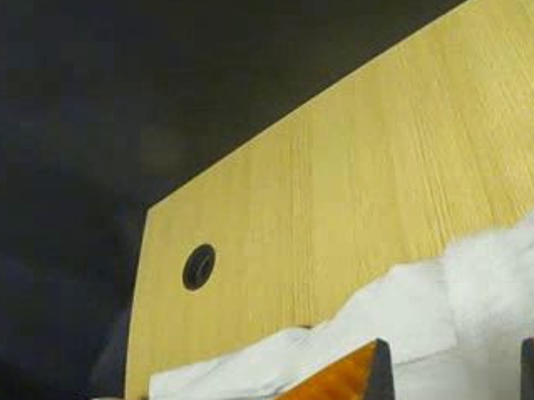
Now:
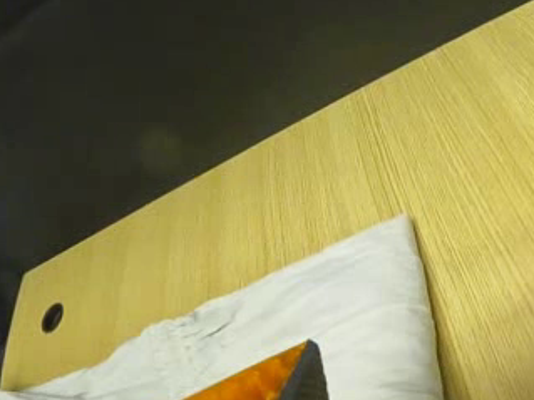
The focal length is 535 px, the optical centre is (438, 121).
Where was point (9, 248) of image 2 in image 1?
[121, 176]
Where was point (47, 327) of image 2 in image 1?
[192, 280]
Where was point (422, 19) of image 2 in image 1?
out of view
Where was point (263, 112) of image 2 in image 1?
out of view
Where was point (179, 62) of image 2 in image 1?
out of view
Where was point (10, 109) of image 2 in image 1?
out of view
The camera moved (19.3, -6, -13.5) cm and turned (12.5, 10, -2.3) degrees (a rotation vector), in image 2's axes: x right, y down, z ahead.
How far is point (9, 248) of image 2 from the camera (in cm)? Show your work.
Same point in image 1: (121, 176)
Lens distortion: too large to triangulate
Depth by eye ≈ 58.3 cm
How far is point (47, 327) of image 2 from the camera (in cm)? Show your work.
Same point in image 1: (192, 280)
Lens distortion: too large to triangulate
Depth by eye ≈ 54.3 cm
